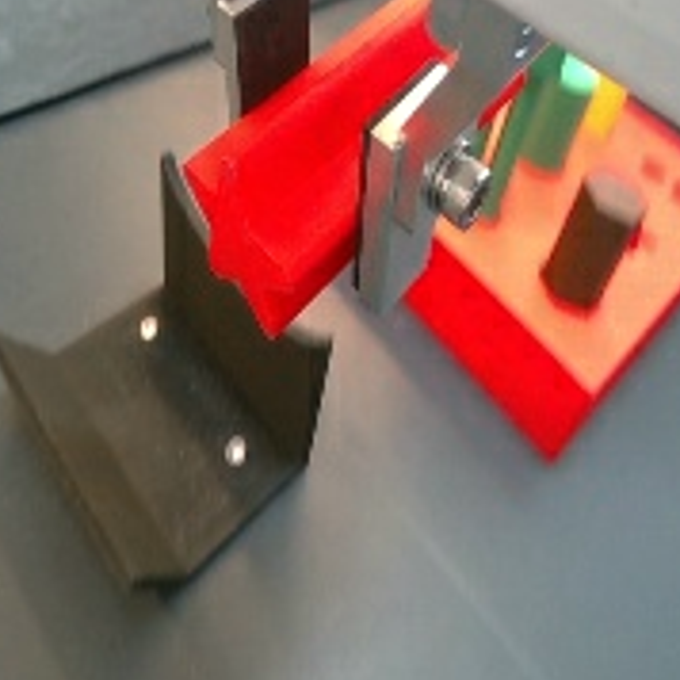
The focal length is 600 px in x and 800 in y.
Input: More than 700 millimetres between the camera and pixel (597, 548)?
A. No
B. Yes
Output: A
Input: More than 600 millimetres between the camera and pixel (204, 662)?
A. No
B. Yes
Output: A
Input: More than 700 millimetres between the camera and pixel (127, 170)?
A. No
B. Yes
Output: A
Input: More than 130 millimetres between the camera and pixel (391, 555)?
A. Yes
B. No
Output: A
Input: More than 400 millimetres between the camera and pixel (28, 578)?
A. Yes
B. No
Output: B
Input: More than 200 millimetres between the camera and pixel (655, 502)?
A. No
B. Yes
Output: B
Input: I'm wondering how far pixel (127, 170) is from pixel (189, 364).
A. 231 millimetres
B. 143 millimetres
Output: B
